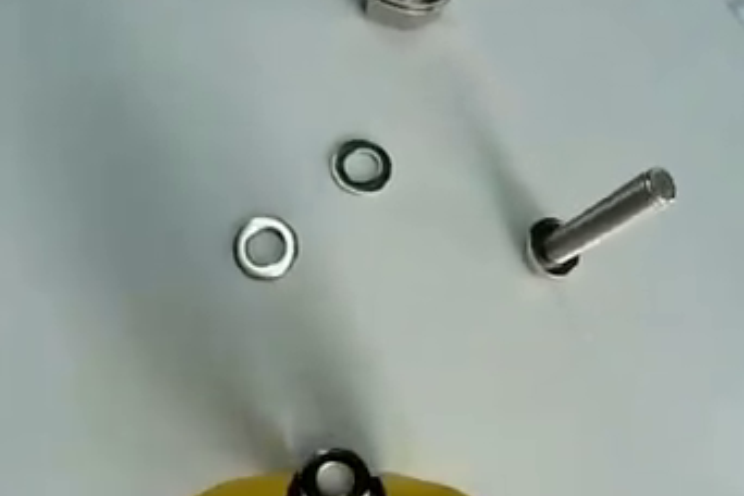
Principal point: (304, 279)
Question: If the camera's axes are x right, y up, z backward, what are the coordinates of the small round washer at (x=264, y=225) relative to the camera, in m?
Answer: (-0.015, 0.016, -0.140)

